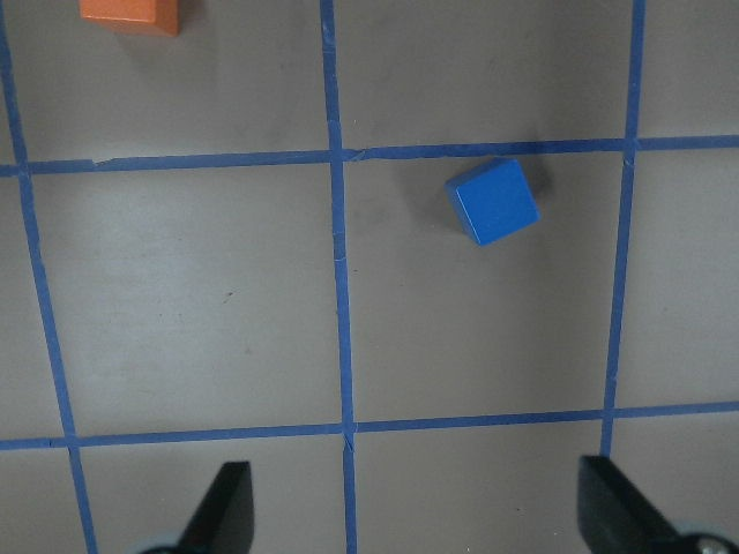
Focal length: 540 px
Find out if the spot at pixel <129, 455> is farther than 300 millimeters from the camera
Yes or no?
Yes.
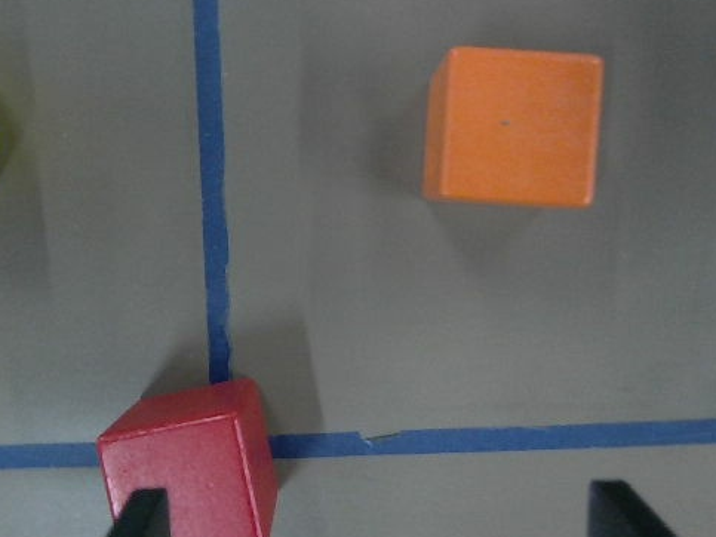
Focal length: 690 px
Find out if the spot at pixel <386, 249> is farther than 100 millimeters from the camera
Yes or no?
Yes.
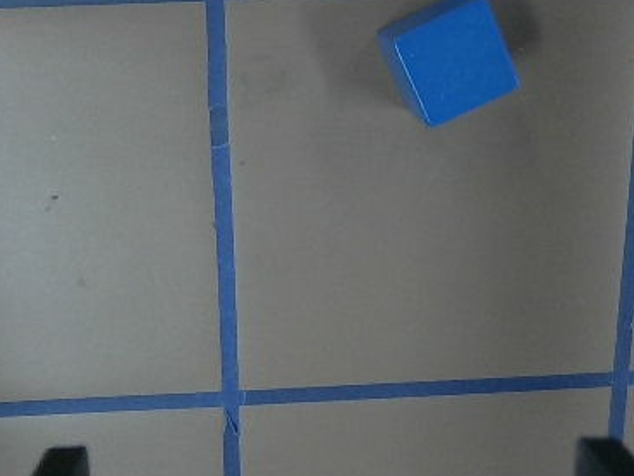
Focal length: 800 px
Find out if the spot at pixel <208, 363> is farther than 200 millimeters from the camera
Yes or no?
Yes.
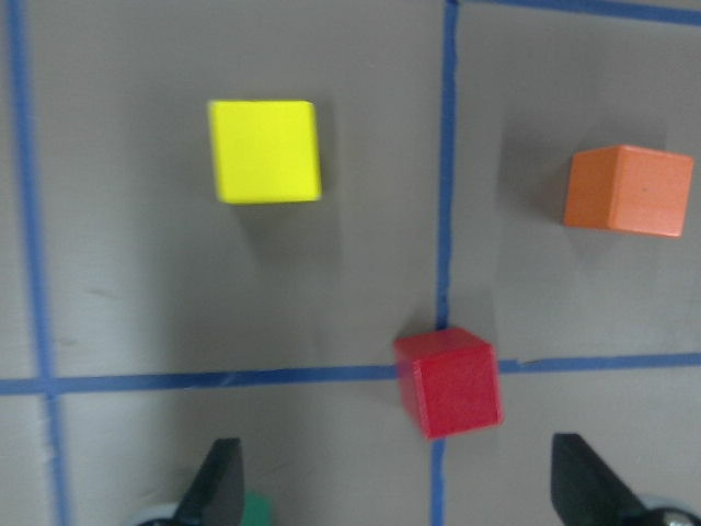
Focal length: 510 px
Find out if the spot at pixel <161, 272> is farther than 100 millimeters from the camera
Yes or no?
Yes.
